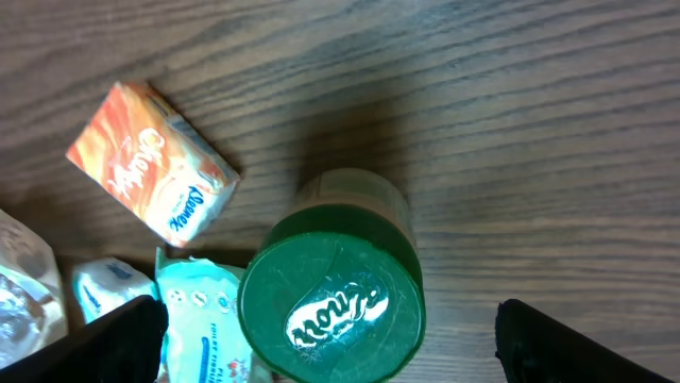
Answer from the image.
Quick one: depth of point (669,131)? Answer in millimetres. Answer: 162 millimetres
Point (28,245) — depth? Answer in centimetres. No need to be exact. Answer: 19 centimetres
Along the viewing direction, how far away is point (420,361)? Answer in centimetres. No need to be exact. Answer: 22 centimetres
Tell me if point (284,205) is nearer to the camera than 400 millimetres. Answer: Yep
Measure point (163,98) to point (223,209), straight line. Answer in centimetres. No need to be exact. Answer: 7 centimetres
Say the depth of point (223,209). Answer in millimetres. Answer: 204 millimetres
